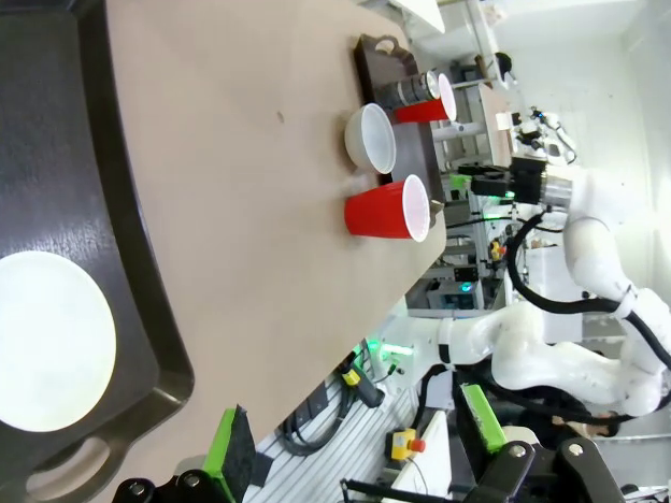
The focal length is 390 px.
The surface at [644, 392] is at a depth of 54.8 cm.
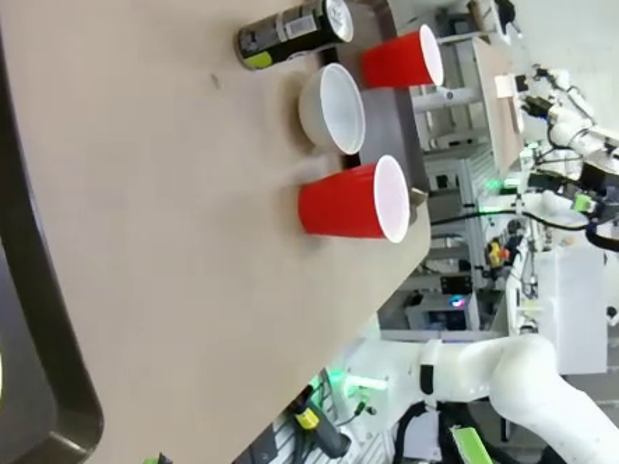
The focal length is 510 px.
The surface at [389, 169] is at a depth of 57.3 cm.
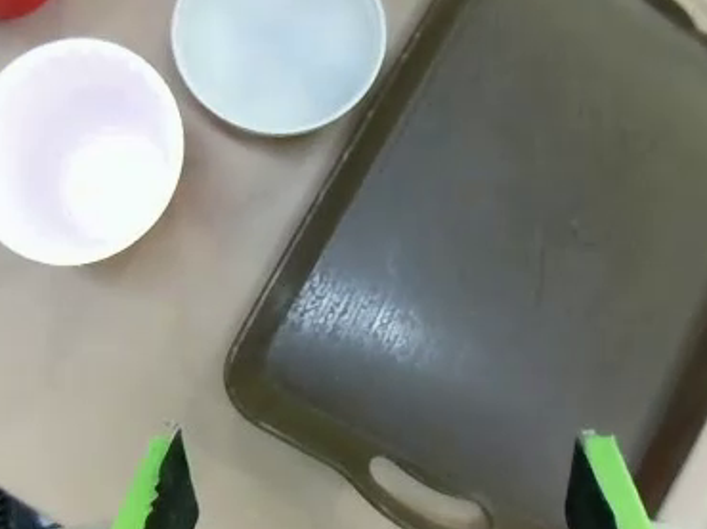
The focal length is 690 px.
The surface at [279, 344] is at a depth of 39.1 cm.
